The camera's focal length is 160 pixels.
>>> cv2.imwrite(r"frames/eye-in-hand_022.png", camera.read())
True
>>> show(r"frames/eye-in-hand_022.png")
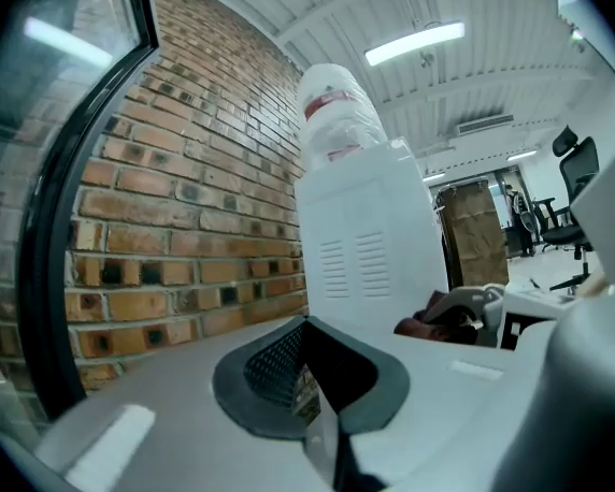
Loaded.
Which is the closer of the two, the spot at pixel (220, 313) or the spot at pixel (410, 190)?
the spot at pixel (410, 190)
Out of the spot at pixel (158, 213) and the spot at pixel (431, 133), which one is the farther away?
the spot at pixel (431, 133)
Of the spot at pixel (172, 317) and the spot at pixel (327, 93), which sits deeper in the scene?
the spot at pixel (327, 93)
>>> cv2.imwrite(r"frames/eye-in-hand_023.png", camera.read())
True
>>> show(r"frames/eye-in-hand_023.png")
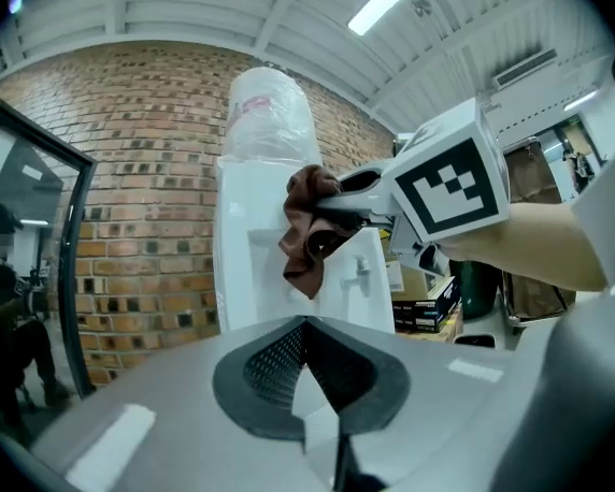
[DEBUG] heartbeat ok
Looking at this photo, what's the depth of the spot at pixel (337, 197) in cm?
~17.6 cm
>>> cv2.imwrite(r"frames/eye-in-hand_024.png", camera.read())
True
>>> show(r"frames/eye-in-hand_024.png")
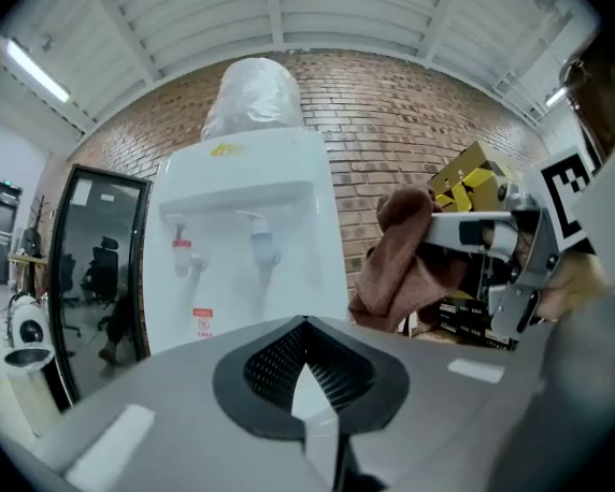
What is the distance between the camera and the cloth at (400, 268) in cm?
~13.3 cm
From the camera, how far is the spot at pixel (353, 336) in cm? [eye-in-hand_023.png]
~7.7 cm
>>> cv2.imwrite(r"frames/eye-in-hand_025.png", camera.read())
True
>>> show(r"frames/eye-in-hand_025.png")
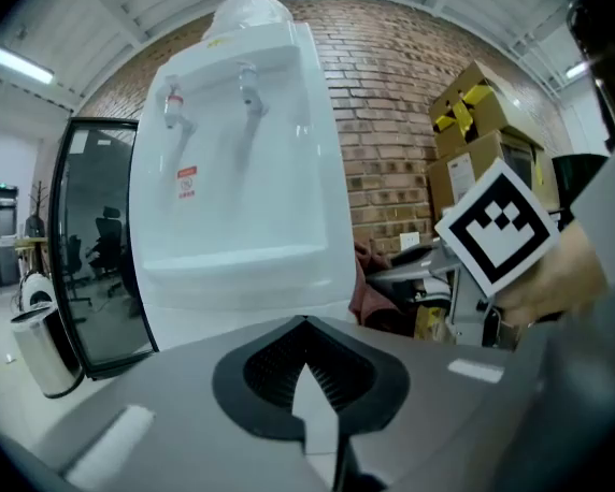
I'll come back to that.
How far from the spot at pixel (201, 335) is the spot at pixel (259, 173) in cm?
~21.4 cm
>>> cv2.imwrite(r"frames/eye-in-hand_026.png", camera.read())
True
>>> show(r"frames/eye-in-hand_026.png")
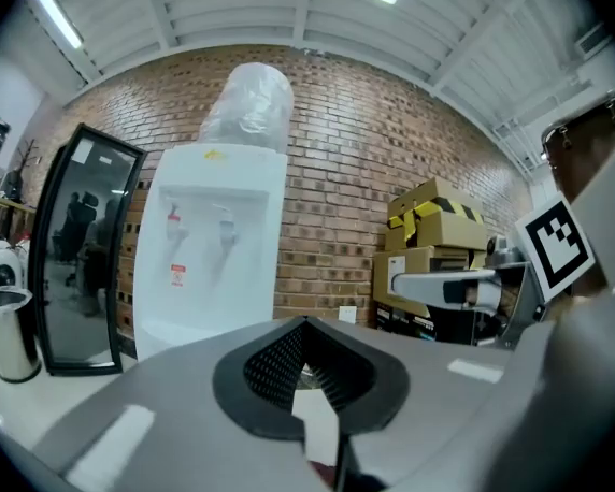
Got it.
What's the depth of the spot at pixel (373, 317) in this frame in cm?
~75.5 cm
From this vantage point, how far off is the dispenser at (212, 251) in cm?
~29.6 cm
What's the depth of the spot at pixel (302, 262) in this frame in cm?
~71.9 cm
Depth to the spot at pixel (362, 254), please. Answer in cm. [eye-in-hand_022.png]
~29.5 cm
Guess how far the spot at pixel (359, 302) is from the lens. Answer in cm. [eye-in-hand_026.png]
~74.8 cm
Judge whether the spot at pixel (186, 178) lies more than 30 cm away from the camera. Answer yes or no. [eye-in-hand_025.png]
no
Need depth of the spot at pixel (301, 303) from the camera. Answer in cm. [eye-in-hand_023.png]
~23.0 cm
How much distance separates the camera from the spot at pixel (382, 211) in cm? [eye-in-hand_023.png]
~12.5 cm
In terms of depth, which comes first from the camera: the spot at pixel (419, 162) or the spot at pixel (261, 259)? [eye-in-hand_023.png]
the spot at pixel (419, 162)
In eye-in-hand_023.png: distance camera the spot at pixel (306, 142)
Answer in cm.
~31.9 cm
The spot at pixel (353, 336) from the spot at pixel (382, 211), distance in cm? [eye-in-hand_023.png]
~9.7 cm
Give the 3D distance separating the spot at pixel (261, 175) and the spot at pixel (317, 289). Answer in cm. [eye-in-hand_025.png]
~14.5 cm
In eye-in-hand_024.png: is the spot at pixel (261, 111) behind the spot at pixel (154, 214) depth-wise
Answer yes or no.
yes
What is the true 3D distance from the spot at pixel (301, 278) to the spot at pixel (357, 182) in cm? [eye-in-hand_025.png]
~51.6 cm
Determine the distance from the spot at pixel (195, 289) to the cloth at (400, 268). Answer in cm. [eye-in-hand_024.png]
~26.3 cm
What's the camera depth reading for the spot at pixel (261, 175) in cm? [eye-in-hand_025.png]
~18.0 cm
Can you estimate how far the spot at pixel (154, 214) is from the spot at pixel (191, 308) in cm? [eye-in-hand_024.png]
~16.0 cm
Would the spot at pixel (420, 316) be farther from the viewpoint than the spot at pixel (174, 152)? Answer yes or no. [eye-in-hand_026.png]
yes
